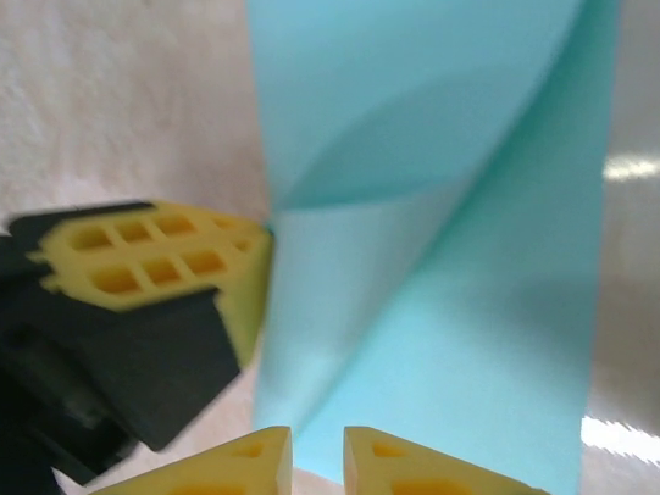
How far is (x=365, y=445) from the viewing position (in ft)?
0.259

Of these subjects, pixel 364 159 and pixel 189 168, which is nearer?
pixel 364 159

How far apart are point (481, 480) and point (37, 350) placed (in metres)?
0.084

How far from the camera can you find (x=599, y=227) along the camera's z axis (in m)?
0.089

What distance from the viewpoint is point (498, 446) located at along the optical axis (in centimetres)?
11.4

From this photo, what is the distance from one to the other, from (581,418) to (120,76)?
0.209m

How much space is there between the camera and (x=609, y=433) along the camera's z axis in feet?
0.312

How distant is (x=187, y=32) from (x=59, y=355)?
0.119 meters

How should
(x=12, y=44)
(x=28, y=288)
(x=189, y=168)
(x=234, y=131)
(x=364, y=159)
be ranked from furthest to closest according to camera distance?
(x=12, y=44), (x=189, y=168), (x=234, y=131), (x=364, y=159), (x=28, y=288)

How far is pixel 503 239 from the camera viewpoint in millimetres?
103

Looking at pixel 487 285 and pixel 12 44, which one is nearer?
pixel 487 285

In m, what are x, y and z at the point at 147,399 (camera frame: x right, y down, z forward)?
(-0.040, 0.033, 0.101)

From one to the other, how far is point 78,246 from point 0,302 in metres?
0.022

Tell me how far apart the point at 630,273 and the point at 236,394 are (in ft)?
0.510

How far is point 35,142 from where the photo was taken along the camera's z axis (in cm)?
30.7

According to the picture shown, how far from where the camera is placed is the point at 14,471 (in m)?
0.081

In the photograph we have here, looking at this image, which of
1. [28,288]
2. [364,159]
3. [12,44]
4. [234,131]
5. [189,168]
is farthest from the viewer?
[12,44]

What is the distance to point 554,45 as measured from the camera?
0.089 metres

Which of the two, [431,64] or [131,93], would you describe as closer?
[431,64]

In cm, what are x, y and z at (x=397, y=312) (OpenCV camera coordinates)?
(1.8, 1.7, 12.7)

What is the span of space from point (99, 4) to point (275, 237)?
14.2 centimetres

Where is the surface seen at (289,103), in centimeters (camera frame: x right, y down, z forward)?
(-1.2, -4.1, 13.8)

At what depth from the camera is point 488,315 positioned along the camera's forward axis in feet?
0.356
